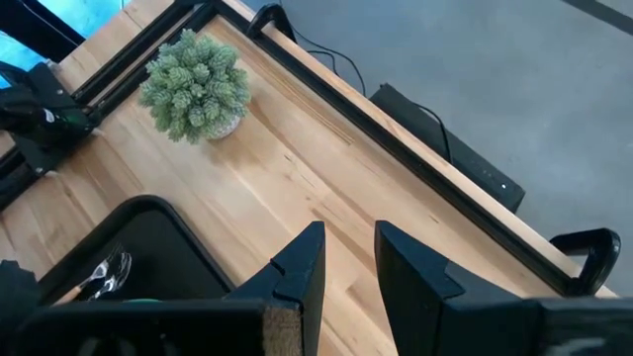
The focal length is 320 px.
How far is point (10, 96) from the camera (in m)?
0.469
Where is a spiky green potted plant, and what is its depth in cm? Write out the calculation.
Pixel: (194, 90)
Edge pixels: (175, 140), (215, 42)
Apparent size = √((215 - 175)² + (140 - 42)²) = 106 px
Real size ≈ 14.7 cm
Depth = focal length × real size / apparent size = 320 × 14.7 / 106 = 44.4 cm
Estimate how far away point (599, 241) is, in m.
0.370
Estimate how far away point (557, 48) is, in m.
1.358
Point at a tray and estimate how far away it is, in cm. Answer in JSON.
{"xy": [176, 272], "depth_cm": 47.4}
